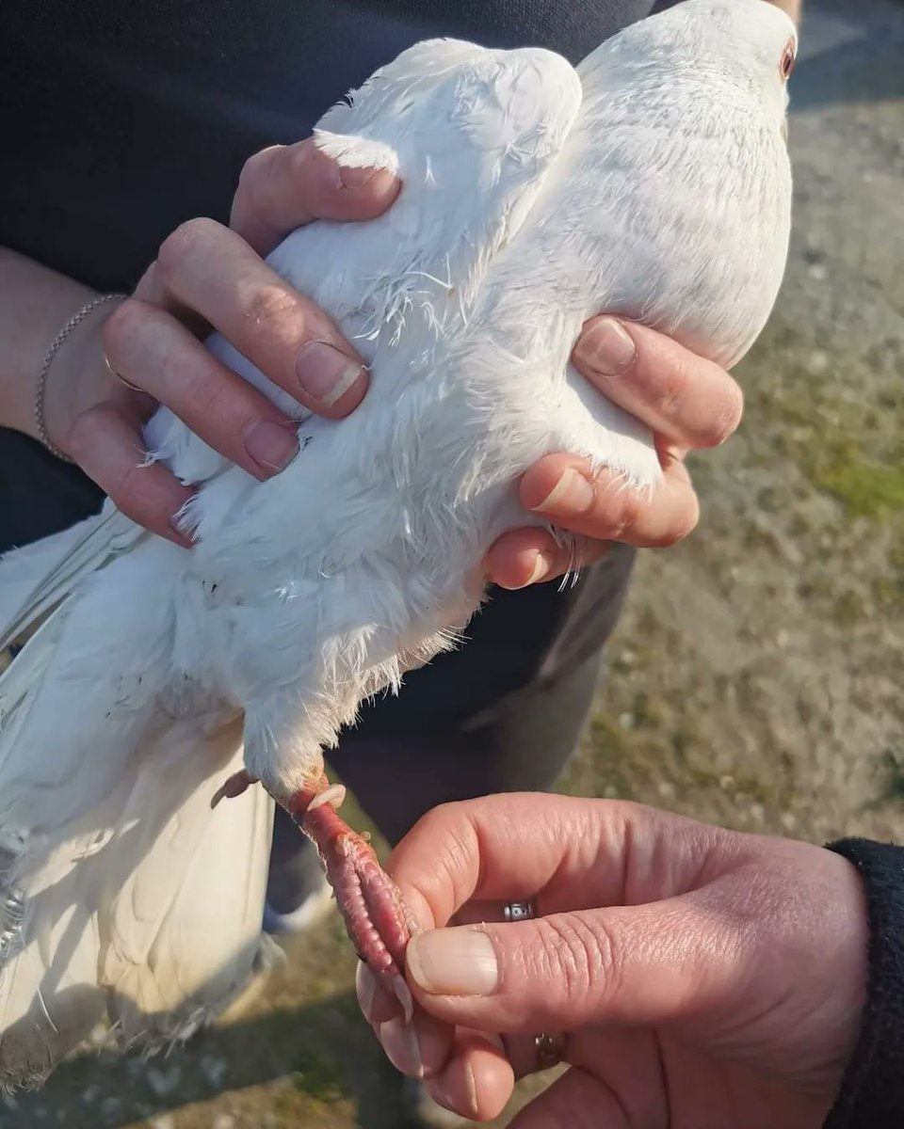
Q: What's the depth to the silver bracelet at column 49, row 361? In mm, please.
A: Approx. 442 mm
